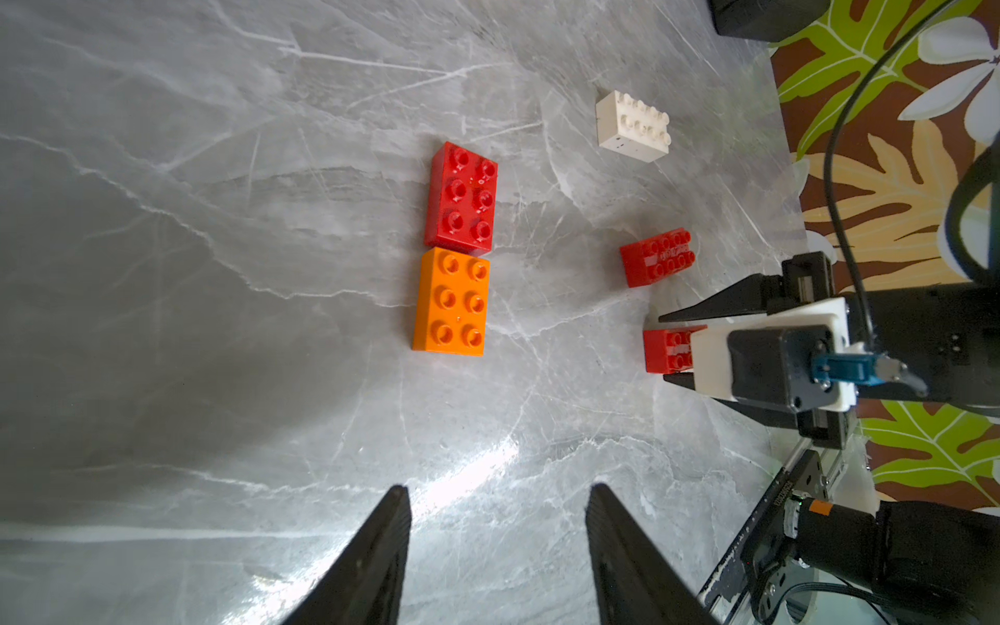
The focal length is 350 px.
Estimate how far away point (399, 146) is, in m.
0.186
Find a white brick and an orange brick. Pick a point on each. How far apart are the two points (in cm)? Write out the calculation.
White brick: pixel (633, 133), depth: about 26.8 cm
Orange brick: pixel (453, 296), depth: about 17.1 cm
Gap across the image: about 17.3 cm
Depth gap = 26.8 - 17.1 = 9.7 cm
Distance = sqrt(gap across the image^2 + depth gap^2) = sqrt(17.3^2 + 9.7^2) = 19.8 cm
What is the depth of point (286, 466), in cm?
14.7
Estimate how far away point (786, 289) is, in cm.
21.9
